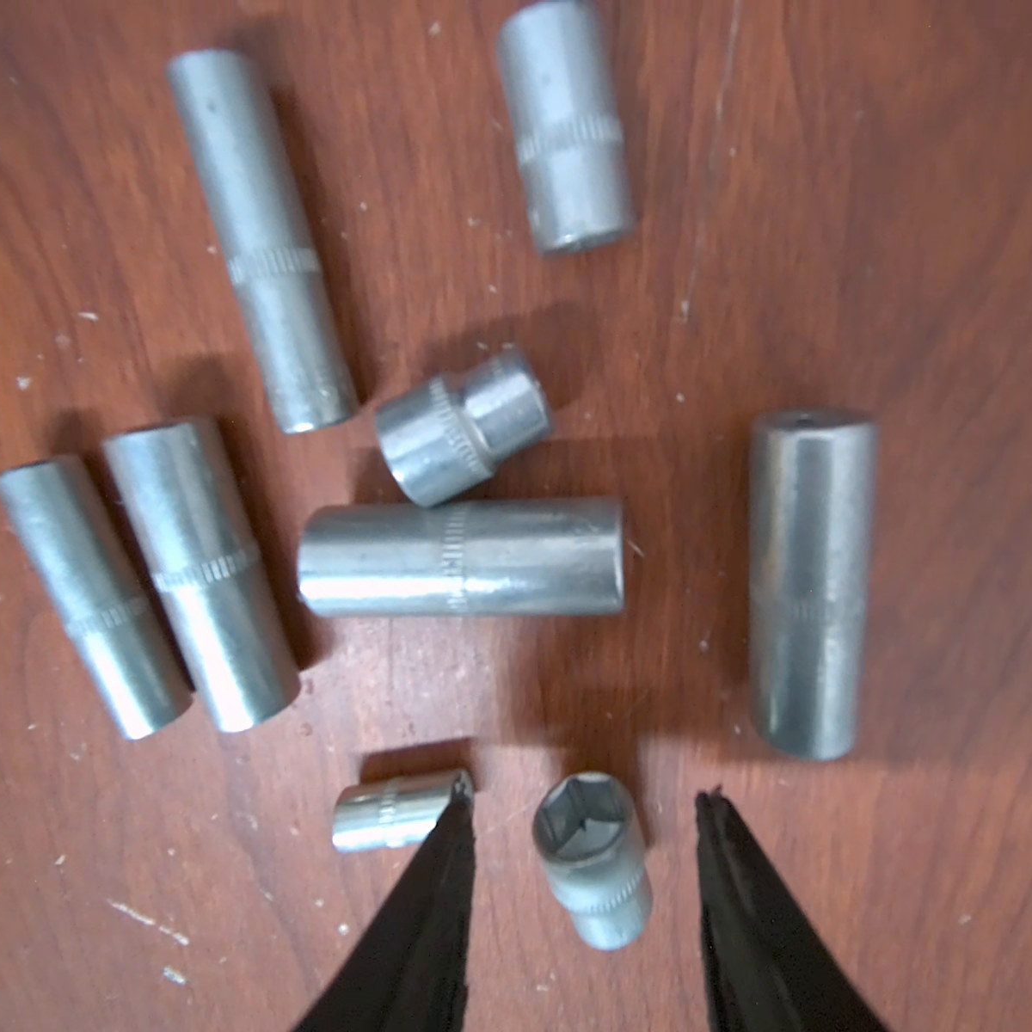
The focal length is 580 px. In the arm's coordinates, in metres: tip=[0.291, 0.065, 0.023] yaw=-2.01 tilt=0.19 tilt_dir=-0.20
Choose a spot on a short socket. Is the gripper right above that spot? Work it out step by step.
Short socket: at (592, 871)
Going straight down, the gripper lands at: (602, 839)
Error right in the image ≈ -0.001 m
Error up in the image ≈ -0.003 m
Image right, in the arm's axes = (cos(yaw), sin(yaw)) = (cos(-2.01), sin(-2.01)) = (-0.425, -0.905)
Image up, in the arm's axes = (-sin(yaw), cos(yaw)) = (0.905, -0.425)
Move = error right · image right + error up · image up = -0.001 · (-0.425, -0.905) + (-0.003) · (0.905, -0.425) = (-0.002, 0.002) m
Goal = tip + move = (0.291, 0.065) + (-0.002, 0.002) = (0.289, 0.067) m
Length of the move = √((-0.002)² + 0.002²) = 0.003 m
Lined up (within 0.02 m)? 0.003 < 0.02, so yes
